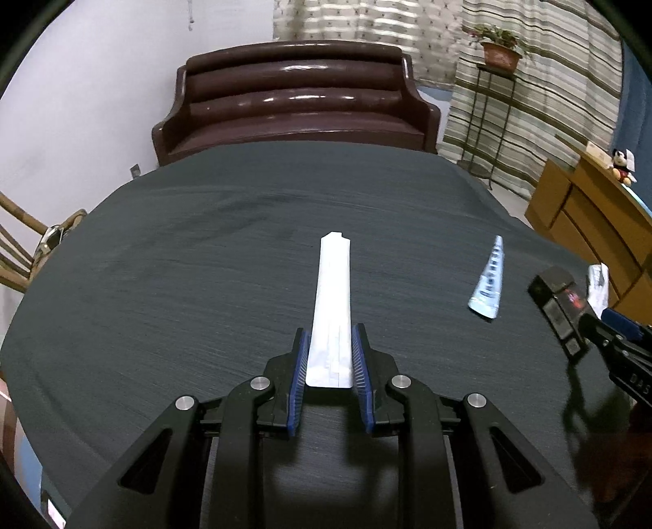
Q: the surface at column 263, row 84 vs the surface at column 129, row 284, which is further away
Answer in a sentence.
A: The surface at column 263, row 84 is the more distant one.
Q: From where the camera is, is the surface at column 348, row 70 the more distant one compared to the surface at column 309, row 221? Reply YES or NO.
A: YES
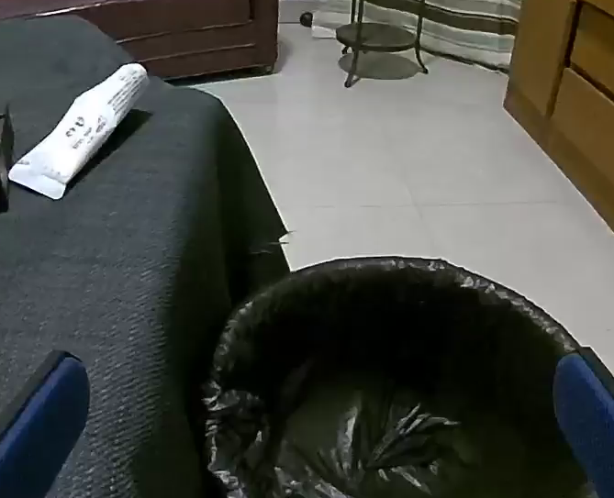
Q: the surface at column 2, row 135 vs the surface at column 385, row 471, which is further away
Answer in a sentence.
A: The surface at column 385, row 471 is the more distant one.
Q: From where the camera is, is the surface at column 212, row 190 the more distant one compared to the surface at column 370, row 262? Reply YES or NO.
A: NO
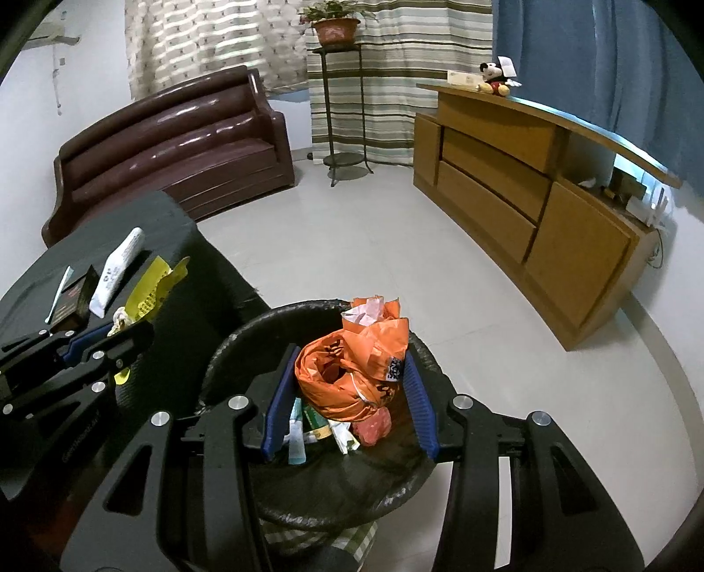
Q: the surface at column 309, row 53 vs the surface at column 135, row 377, which is further away
Answer in a sentence.
A: The surface at column 309, row 53 is the more distant one.
Q: From where the camera is, is the surface at column 251, row 114 the more distant one compared to the surface at column 449, row 232? Reply YES or NO.
A: YES
